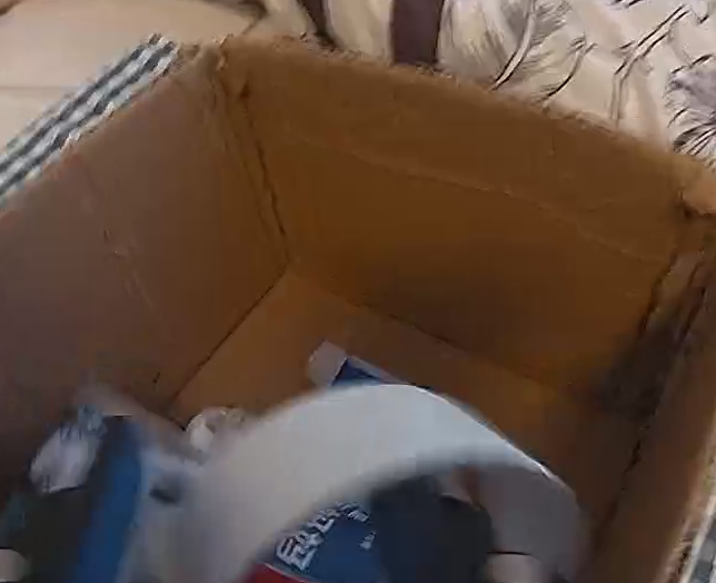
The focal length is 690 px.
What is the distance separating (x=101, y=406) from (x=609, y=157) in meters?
0.205

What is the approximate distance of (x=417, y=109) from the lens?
23.5 centimetres

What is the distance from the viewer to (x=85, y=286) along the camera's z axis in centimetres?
25.3

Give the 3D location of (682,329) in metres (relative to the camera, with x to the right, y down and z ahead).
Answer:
(0.117, 0.014, 0.227)

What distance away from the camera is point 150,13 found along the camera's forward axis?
0.581 m

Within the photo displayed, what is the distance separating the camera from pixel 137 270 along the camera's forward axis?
10.81 inches

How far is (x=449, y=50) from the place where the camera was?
0.399 metres

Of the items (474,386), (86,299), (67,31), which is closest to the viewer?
(86,299)

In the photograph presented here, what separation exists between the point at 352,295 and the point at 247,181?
8.0 cm

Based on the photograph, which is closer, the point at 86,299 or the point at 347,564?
the point at 347,564

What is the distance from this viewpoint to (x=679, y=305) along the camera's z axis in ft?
0.732

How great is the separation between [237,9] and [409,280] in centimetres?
37.3

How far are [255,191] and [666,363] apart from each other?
197mm

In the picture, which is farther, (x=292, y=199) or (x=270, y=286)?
(x=270, y=286)

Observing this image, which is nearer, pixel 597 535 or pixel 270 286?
pixel 597 535

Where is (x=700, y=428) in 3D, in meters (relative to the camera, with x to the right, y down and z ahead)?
(0.085, 0.034, 0.151)

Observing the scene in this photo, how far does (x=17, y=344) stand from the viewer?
232 mm

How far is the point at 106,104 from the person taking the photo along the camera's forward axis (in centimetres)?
47.1

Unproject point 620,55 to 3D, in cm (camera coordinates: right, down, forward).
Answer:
(15.5, -13.2, 35.9)

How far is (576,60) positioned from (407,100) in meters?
0.181

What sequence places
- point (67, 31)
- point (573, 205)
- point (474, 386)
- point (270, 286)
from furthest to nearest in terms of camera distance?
point (67, 31) → point (270, 286) → point (474, 386) → point (573, 205)

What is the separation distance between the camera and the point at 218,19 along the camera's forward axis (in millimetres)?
556

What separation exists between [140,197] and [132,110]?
37 millimetres
